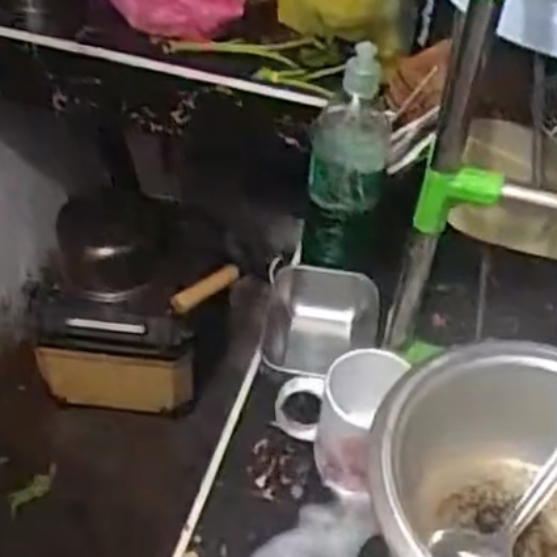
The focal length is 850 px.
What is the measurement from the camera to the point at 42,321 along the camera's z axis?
169.2 cm

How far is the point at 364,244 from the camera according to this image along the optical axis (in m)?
0.862

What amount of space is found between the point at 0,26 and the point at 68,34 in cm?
9.5

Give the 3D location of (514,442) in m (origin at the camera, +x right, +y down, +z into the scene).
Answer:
(0.204, 0.141, 0.738)

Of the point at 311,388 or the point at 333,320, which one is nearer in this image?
the point at 311,388

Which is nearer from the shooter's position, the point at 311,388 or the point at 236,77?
the point at 311,388

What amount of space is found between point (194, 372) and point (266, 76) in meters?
0.722

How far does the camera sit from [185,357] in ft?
5.442

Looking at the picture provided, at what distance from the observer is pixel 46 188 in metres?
1.669

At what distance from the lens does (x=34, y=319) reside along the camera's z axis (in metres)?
1.695

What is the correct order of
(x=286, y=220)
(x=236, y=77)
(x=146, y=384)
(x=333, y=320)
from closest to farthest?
(x=333, y=320)
(x=236, y=77)
(x=286, y=220)
(x=146, y=384)

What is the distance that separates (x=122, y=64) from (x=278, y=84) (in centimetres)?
22.4

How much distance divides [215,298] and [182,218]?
20.7cm

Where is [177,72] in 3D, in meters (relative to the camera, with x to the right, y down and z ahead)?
(-0.141, -0.288, 1.185)

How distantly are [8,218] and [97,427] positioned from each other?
0.490 m

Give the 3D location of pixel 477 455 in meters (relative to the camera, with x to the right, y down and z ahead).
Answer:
(0.173, 0.153, 0.742)

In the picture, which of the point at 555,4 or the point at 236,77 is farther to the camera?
the point at 236,77

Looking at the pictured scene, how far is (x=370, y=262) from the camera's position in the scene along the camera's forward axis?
87.5 centimetres

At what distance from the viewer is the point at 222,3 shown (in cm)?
115.0

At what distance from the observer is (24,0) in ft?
3.988

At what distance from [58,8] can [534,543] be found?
0.956 m

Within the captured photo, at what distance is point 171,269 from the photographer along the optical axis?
1694 millimetres

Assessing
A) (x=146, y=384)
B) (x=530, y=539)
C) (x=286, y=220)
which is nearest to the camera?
(x=530, y=539)
